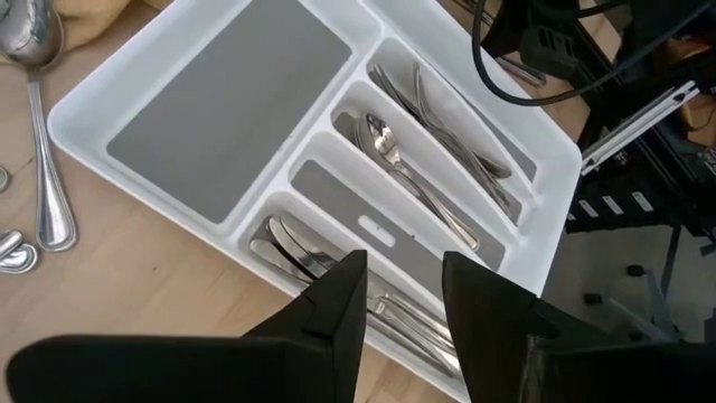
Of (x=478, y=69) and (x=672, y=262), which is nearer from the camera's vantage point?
(x=478, y=69)

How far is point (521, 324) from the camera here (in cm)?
6.2

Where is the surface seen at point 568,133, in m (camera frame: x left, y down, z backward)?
(-0.281, -0.097, -0.487)

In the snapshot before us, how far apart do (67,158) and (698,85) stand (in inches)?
24.98

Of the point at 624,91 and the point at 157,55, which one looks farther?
the point at 624,91

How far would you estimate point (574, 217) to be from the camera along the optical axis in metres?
0.684

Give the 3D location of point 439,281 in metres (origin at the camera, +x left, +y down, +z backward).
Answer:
(-0.076, 0.074, -0.353)

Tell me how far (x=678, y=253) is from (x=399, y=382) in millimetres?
2446

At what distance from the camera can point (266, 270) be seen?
25.1 centimetres

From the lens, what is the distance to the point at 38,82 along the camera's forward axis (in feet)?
0.792

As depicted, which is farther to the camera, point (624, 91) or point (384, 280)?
point (624, 91)

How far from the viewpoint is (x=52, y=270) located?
229 millimetres

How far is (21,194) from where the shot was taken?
0.752ft

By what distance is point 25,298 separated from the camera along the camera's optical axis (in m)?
0.221

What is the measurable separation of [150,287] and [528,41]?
0.374 meters

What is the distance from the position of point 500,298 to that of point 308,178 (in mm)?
253

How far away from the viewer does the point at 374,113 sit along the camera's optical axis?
0.323m

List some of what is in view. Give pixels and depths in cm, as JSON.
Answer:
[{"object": "spoon", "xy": [386, 143], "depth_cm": 32.7}]
